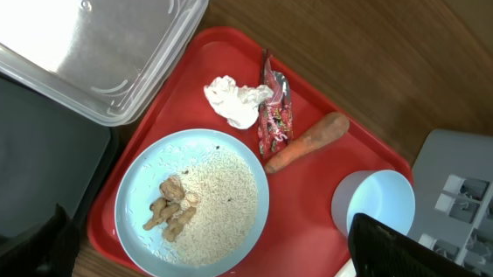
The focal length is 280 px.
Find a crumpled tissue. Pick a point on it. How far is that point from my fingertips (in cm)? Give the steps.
Where the fingertips would meet: pixel (210, 229), depth ≈ 9.5 cm
Crumpled tissue: pixel (231, 101), depth ≈ 32.7 cm
Forward = object depth - fingertip depth = 32.7 - 9.5 = 23.2 cm
Right of the fingertips ≈ 2.1 cm
Down from the fingertips ≈ -6.5 cm
Total distance = √(forward² + right² + down²) = √(23.2² + 2.1² + (-6.5)²) = 24.2 cm
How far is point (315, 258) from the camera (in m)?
0.41
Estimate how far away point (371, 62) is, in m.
0.42
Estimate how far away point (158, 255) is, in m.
0.34
